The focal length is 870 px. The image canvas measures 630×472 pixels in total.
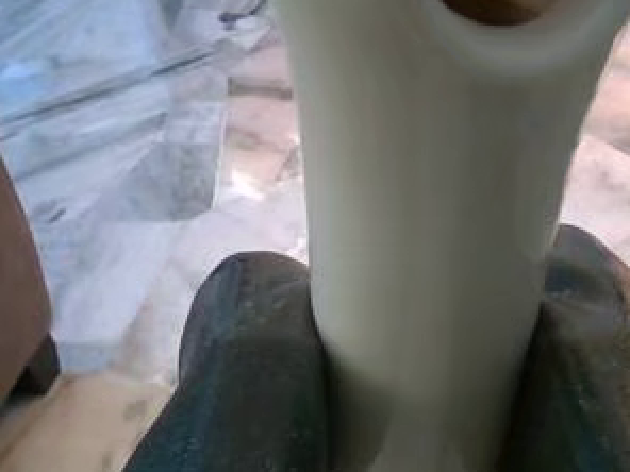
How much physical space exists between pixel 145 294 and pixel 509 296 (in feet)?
4.147

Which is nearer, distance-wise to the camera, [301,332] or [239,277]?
[301,332]

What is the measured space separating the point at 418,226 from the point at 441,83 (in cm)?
1.2

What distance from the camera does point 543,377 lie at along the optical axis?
76 millimetres

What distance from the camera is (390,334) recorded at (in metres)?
0.075

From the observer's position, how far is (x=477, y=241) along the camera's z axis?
0.222 ft

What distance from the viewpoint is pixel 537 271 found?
75 mm

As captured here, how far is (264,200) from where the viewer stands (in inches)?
56.26

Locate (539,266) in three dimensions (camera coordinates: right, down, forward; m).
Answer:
(0.020, 0.003, 0.075)

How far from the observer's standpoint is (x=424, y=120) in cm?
6.2

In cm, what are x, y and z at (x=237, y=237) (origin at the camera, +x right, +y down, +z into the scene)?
(-12.0, 0.2, 136.9)

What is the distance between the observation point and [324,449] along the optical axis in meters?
0.075

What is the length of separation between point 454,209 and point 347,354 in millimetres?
20

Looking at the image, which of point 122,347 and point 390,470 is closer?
point 390,470

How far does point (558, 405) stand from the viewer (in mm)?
72

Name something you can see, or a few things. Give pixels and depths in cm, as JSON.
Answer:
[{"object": "cream broom handle", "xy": [437, 143], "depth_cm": 6.3}]

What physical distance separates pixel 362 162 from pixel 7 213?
0.998m

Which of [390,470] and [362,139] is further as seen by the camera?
[390,470]
